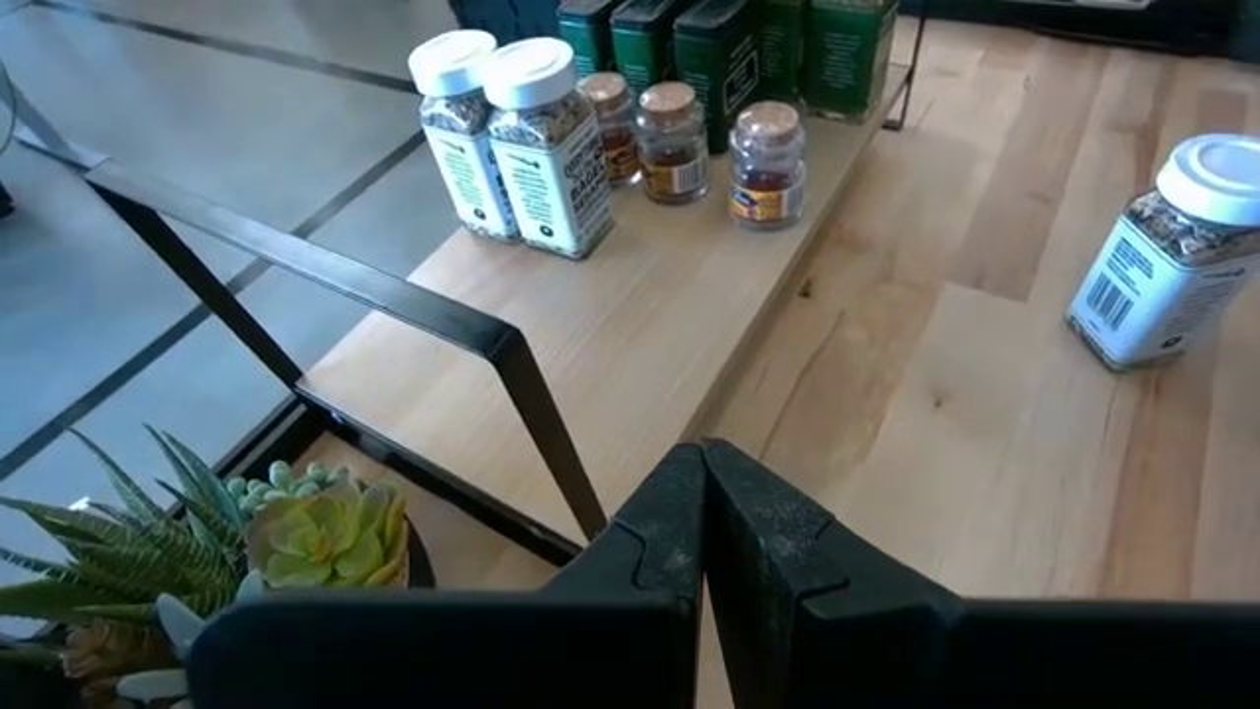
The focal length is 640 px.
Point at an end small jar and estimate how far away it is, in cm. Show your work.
Position in the image: (768, 134)
Opposite edges: (766, 101), (766, 229)
Size in pixels = 229 - 101 = 128 px
Physical size: about 6.6 cm
Depth = focal length * physical size / size in pixels = 640 * 6.6 / 128 = 33.0 cm
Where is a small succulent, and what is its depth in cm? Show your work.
Position in the image: (325, 538)
Opposite edges: (246, 536), (406, 532)
Size in pixels = sqrt((406 - 246)^2 + (536 - 532)^2) = 160 px
Physical size: about 6.0 cm
Depth = focal length * physical size / size in pixels = 640 * 6.0 / 160 = 24.0 cm
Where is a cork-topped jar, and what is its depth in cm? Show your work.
Position in the image: (615, 95)
Opposite edges: (600, 73), (634, 180)
Size in pixels = sqrt((634 - 600)^2 + (180 - 73)^2) = 112 px
Physical size: about 6.4 cm
Depth = focal length * physical size / size in pixels = 640 * 6.4 / 112 = 36.6 cm
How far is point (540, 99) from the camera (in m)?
0.287
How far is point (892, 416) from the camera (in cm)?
32.3
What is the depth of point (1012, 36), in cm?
53.6
